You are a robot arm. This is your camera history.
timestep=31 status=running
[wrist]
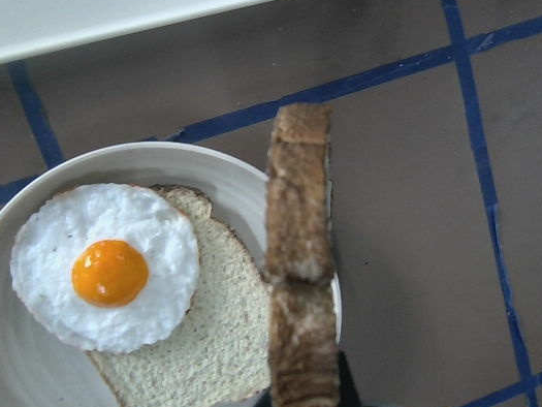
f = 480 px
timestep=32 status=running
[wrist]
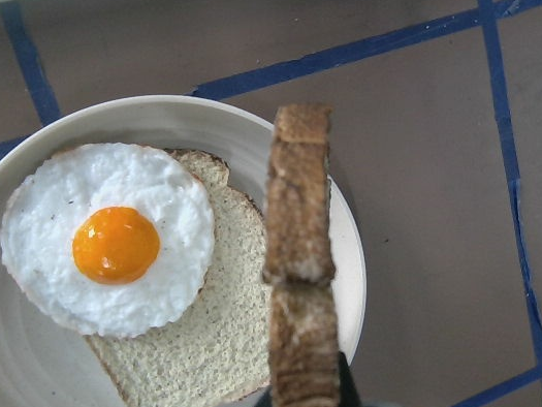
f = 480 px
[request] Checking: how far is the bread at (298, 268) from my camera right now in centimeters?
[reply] 11.4 cm
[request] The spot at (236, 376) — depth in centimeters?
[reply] 25.0 cm
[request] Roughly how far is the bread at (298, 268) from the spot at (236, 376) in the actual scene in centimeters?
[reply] 15.8 cm
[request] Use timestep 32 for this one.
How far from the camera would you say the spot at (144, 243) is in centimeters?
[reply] 21.5 cm
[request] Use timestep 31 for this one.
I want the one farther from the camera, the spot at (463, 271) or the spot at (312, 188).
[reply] the spot at (463, 271)
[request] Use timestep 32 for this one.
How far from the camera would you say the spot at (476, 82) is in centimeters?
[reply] 27.9 cm
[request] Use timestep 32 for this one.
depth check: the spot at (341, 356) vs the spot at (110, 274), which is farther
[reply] the spot at (110, 274)
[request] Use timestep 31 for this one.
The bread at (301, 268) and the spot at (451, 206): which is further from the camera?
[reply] the spot at (451, 206)
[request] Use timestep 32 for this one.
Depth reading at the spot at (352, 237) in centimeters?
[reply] 24.7 cm
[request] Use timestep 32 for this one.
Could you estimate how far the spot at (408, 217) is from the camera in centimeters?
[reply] 28.2 cm
